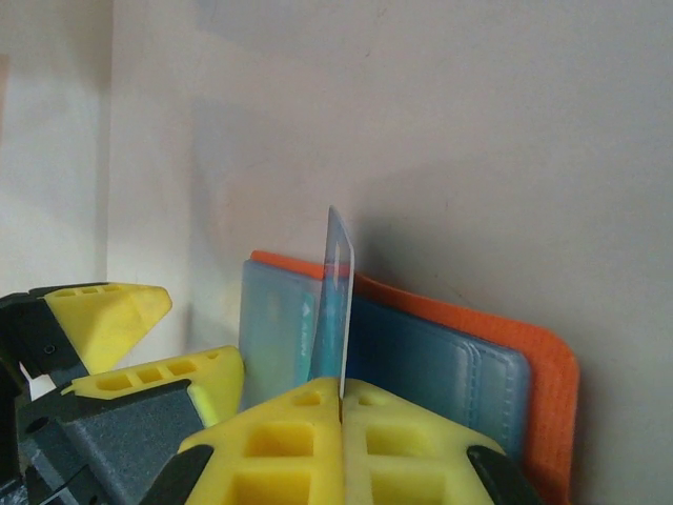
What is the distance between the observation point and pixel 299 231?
15.8 centimetres

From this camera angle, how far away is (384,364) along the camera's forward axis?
10.9 centimetres

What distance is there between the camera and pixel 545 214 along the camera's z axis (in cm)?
8.3

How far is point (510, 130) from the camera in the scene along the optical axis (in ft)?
0.291

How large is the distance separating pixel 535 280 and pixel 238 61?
7.28 inches

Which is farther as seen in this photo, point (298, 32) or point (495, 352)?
point (298, 32)

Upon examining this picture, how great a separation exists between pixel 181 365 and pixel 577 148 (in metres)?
0.147

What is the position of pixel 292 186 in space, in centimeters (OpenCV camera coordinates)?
(-1.6, -2.6, 16.3)

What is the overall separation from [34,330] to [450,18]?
0.238m

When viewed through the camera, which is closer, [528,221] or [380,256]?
[528,221]

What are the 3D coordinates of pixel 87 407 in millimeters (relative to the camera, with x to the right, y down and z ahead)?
(-76, 48, 126)

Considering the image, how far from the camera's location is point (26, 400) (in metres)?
0.177

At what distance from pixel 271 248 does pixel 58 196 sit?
1.729ft

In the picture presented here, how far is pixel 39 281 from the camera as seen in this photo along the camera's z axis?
21.73 inches

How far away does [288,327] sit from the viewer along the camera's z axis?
0.146 m

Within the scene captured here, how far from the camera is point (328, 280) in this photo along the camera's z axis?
0.405ft

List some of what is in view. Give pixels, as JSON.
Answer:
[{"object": "card", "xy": [337, 305]}]

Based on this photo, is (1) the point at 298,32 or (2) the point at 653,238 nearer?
(2) the point at 653,238
